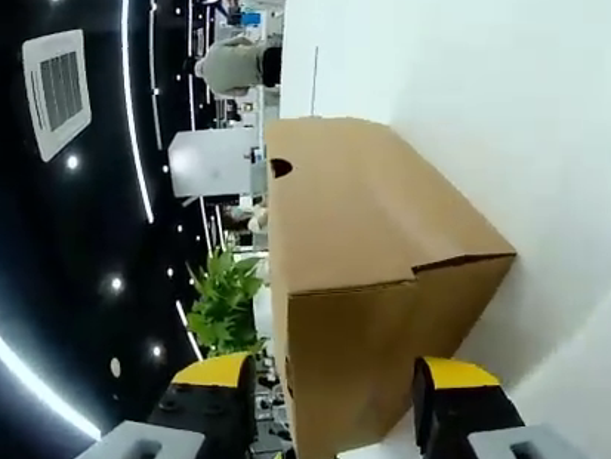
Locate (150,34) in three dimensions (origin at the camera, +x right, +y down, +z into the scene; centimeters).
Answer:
(-269.7, -326.1, 405.4)

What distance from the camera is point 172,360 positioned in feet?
15.846

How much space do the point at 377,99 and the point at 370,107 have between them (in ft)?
0.061

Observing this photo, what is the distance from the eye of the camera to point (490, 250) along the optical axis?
11.2cm

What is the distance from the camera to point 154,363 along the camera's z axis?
423.1cm

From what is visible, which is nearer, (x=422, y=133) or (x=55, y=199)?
(x=422, y=133)

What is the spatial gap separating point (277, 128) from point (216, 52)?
8.889 ft

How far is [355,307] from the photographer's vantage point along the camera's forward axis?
0.094 meters

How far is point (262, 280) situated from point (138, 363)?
13.564ft

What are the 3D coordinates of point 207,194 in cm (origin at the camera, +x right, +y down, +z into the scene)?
(-194.3, -68.0, 596.6)

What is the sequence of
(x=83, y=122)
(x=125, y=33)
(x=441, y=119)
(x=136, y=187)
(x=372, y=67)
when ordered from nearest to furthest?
1. (x=441, y=119)
2. (x=372, y=67)
3. (x=83, y=122)
4. (x=125, y=33)
5. (x=136, y=187)

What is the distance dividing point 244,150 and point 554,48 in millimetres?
5956

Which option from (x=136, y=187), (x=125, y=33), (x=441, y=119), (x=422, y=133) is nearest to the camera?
(x=441, y=119)

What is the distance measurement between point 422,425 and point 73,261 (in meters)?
3.610

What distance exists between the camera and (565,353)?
87 millimetres

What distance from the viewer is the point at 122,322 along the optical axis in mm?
3532

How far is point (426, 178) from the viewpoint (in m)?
0.159

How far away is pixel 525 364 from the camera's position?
4.31 inches

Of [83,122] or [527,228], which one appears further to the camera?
[83,122]

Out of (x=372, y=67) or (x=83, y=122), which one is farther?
(x=83, y=122)

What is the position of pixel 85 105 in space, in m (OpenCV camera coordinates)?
(-2.099, -1.133, 2.225)

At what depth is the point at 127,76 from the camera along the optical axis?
135.56 inches

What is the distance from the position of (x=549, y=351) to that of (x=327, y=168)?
0.454 ft
